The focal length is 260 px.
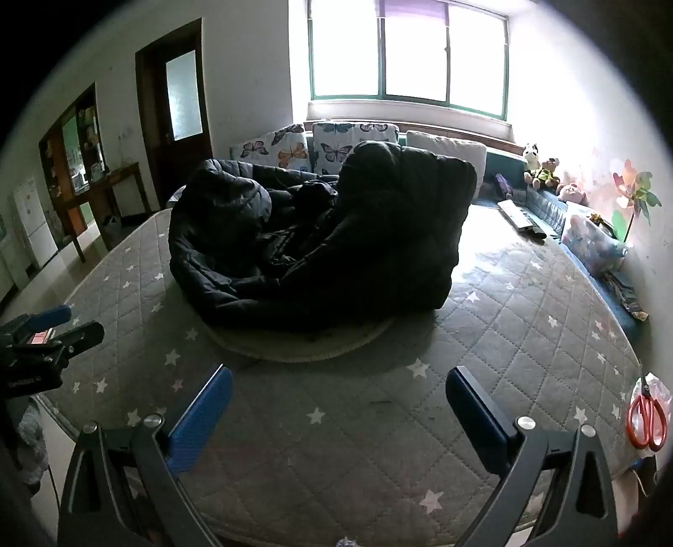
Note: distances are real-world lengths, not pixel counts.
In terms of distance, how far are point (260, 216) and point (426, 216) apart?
0.665 feet

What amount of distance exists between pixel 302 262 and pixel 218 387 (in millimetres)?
142

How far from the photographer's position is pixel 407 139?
142.1cm

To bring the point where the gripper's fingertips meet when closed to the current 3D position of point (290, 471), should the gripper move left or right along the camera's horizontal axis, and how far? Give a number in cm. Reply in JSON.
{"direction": "left", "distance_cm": 3.6}

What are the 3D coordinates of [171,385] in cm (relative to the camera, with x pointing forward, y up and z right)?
(20.6, -9.6, -16.6)

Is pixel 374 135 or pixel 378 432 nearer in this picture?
pixel 378 432

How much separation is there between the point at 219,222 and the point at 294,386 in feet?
0.673

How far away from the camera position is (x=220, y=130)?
1547mm

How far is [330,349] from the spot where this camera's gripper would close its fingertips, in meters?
0.113

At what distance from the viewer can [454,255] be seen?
0.246 metres

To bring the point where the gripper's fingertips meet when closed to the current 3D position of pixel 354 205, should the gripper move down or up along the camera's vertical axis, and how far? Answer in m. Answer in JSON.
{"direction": "up", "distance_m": 0.110}

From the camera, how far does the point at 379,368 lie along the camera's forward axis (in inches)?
8.82

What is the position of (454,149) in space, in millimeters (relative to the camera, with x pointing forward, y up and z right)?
(1371, 904, 752)

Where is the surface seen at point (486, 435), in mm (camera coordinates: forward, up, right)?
(67, -49, 50)

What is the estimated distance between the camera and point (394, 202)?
213 mm

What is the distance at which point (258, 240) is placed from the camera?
31.4 centimetres

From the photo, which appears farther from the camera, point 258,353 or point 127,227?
point 127,227

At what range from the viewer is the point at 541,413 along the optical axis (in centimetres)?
16.2

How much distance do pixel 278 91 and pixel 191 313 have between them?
1801mm

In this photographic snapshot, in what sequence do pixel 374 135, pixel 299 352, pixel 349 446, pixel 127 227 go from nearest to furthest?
pixel 349 446
pixel 299 352
pixel 374 135
pixel 127 227

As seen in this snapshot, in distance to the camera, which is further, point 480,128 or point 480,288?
point 480,128

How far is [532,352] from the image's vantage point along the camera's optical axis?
0.219 m

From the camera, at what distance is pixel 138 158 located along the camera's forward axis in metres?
1.623

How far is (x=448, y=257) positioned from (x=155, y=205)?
266.8cm

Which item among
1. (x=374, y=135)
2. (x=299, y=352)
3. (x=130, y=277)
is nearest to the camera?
(x=299, y=352)

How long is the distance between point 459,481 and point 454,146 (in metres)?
1.754

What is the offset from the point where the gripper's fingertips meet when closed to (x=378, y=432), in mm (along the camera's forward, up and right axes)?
(47, -73, 30)
